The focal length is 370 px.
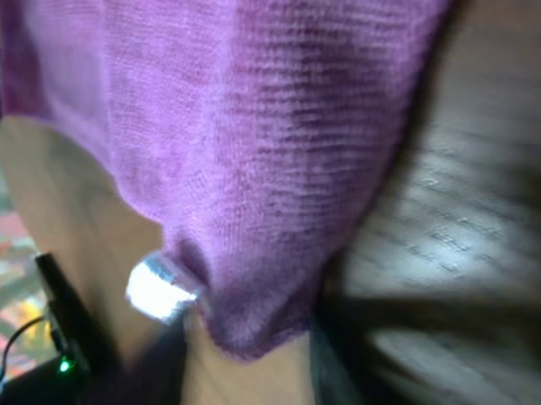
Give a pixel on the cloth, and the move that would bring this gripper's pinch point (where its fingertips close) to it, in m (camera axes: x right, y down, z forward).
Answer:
[225,134], offset (-0.002, -0.048, -0.022)

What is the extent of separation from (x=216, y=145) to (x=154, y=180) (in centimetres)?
7.2

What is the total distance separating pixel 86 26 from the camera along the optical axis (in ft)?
0.481

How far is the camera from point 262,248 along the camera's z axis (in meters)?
0.077

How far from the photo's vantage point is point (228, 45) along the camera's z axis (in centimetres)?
6.7

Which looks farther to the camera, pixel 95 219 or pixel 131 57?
pixel 95 219

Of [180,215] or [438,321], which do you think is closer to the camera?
[438,321]

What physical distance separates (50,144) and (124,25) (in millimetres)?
209

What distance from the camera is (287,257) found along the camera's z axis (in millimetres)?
78

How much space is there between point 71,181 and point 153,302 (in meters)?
0.212

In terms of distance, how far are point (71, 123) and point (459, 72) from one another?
202 millimetres

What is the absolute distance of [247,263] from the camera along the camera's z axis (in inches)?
3.13

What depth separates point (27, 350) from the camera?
1.220m

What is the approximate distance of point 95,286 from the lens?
0.305 m

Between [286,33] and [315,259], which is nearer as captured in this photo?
[286,33]

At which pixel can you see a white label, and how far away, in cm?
(159, 286), 9.1 cm

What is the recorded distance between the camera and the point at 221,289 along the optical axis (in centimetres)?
8.4

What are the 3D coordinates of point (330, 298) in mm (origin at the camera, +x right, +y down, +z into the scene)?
(15, 24, 92)

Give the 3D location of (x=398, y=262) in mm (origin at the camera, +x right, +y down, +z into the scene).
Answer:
(25, 12, 74)
